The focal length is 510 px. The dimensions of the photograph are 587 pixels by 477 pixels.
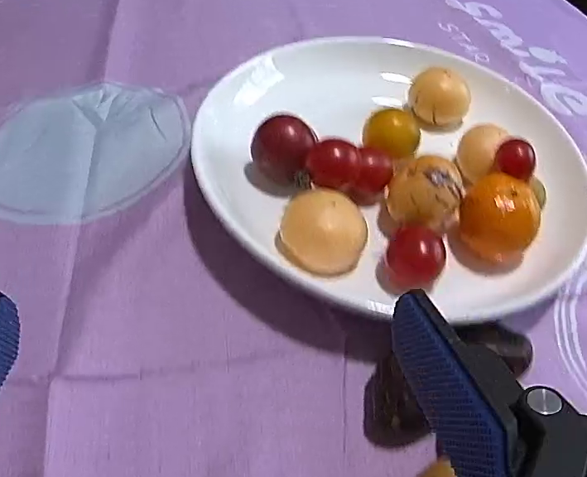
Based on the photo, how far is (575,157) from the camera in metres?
0.305

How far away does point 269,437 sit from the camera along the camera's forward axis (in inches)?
8.35

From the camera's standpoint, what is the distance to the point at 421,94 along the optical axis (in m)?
0.341

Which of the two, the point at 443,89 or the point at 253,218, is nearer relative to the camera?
the point at 253,218

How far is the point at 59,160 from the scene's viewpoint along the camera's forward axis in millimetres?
319

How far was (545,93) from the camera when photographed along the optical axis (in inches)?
16.64

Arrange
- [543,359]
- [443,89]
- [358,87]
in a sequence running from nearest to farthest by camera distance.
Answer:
[543,359] < [443,89] < [358,87]

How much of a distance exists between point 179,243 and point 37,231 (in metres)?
0.087

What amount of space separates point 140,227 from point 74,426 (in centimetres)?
12.4

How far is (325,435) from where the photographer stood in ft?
0.704

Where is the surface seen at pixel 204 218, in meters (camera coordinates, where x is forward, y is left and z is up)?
(0.294, 0.052, 0.012)

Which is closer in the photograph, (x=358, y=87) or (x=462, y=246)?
(x=462, y=246)

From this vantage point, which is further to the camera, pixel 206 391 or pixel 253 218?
pixel 253 218

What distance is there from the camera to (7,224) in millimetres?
276

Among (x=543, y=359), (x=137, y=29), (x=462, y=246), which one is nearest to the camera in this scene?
(x=543, y=359)

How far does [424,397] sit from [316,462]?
0.401ft

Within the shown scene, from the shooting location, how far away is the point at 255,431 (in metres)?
0.214

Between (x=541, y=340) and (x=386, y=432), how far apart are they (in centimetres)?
10.4

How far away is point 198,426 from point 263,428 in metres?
0.028

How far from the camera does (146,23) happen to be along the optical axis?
0.461 metres

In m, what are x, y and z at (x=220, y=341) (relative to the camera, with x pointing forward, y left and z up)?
(0.242, 0.034, -0.050)

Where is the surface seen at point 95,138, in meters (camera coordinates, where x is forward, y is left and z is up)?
(0.337, 0.140, 0.069)

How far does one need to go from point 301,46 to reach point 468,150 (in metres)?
0.150
